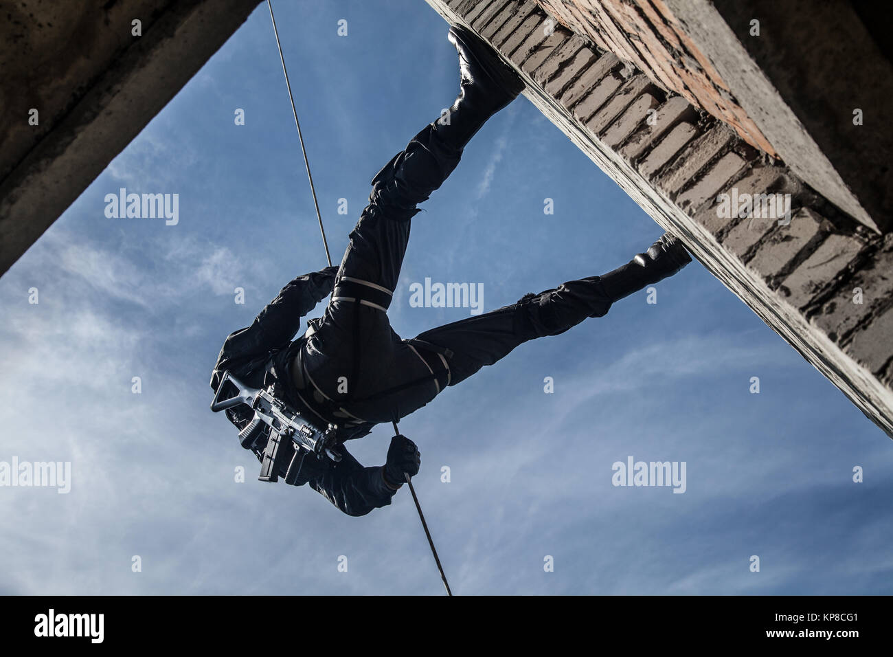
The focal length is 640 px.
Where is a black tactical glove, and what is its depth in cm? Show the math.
Position in the image: (401, 460)
Endpoints: (393, 487), (407, 438)
Size in pixels = sqrt((407 - 393)^2 + (487 - 438)^2) = 51 px
Actual size ≈ 16.7 cm
Depth = focal length * actual size / size in pixels = 640 * 16.7 / 51 = 209.6 cm
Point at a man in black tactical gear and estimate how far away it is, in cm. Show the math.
Position in the image: (360, 297)
Endpoints: (282, 473), (521, 83)
Size in pixels = sqrt((521 - 282)^2 + (473 - 83)^2) = 457 px
Actual size ≈ 131.7 cm
Depth = focal length * actual size / size in pixels = 640 * 131.7 / 457 = 184.4 cm
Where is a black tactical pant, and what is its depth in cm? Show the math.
Position in the image: (368, 332)
Endpoints: (333, 398), (459, 152)
Size in pixels = sqrt((459 - 333)^2 + (398 - 152)^2) = 276 px
Actual size ≈ 78.0 cm
Depth = focal length * actual size / size in pixels = 640 * 78.0 / 276 = 180.9 cm
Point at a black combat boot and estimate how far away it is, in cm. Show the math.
Position in the image: (476, 88)
Endpoints: (461, 150), (485, 42)
Size in pixels = sqrt((485 - 461)^2 + (150 - 42)^2) = 111 px
Actual size ≈ 26.0 cm
Depth = focal length * actual size / size in pixels = 640 * 26.0 / 111 = 149.9 cm
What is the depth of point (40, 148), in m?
0.724
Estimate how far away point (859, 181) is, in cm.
77.2
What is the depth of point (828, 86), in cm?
75.5
